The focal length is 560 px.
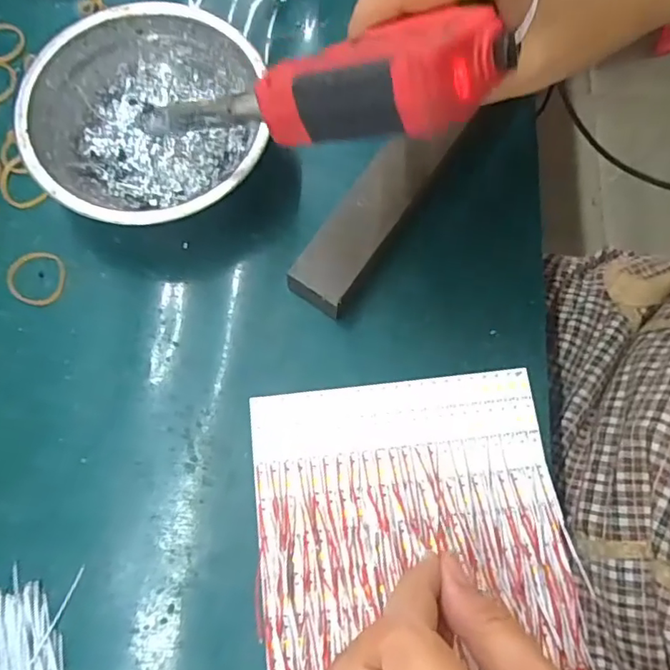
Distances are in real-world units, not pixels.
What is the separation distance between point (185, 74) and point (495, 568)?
31.5cm

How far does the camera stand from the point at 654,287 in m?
0.38

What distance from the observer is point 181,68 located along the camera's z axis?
0.33 m

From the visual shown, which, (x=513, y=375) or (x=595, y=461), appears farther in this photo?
(x=595, y=461)

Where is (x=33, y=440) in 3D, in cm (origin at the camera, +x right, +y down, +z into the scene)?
(-15.0, 5.3, 28.6)

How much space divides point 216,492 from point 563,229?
2.971ft

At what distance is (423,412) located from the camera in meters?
0.28

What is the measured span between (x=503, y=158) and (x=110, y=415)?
251mm

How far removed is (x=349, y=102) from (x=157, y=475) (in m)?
0.19

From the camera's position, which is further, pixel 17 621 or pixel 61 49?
pixel 61 49

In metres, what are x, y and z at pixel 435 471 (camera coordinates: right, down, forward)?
(0.049, 0.067, 0.274)

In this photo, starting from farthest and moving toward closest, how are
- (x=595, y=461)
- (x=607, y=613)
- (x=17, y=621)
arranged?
(x=595, y=461) → (x=607, y=613) → (x=17, y=621)

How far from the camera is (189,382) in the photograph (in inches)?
11.47

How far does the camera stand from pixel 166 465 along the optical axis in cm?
28.1

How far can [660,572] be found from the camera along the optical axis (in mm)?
266

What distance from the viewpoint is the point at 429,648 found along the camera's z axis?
0.17 metres

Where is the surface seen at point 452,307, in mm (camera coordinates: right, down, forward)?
(64, -15, 304)

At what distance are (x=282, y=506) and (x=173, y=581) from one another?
6.0 cm

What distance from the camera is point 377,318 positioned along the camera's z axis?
0.992 ft

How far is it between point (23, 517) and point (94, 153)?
0.635ft

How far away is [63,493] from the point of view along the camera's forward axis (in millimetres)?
278

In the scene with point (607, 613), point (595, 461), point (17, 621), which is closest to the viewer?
point (17, 621)

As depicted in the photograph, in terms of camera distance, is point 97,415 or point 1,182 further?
point 1,182
